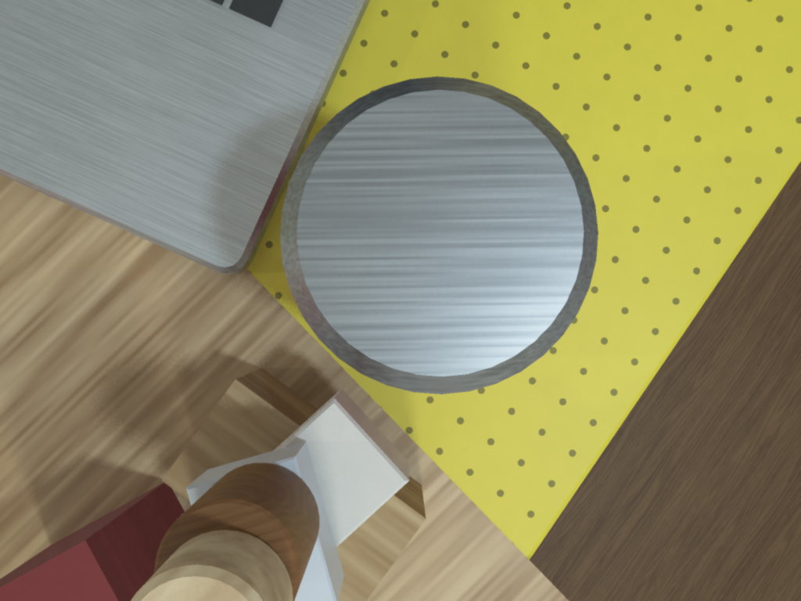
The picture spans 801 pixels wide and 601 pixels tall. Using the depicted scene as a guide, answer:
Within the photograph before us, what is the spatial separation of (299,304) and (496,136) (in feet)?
0.17

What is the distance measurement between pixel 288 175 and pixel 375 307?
13.0 cm

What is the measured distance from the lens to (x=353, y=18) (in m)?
0.26

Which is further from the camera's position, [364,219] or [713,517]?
[713,517]

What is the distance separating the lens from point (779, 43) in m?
0.27

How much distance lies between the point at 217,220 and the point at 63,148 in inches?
2.37

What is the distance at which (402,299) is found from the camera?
14.7cm

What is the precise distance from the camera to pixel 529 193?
14.8 cm

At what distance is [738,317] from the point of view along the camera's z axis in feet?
3.16

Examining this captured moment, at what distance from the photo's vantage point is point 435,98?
14.8cm

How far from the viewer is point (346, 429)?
0.649 ft

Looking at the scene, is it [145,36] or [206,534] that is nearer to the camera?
[206,534]

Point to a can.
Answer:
(439, 235)

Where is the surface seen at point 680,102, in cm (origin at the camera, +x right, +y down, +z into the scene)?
(10.4, -7.3, 27.1)

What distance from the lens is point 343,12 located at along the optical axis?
259mm

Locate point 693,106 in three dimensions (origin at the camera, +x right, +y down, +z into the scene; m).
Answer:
(0.108, -0.072, 0.271)

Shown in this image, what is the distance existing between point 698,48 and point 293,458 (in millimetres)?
211
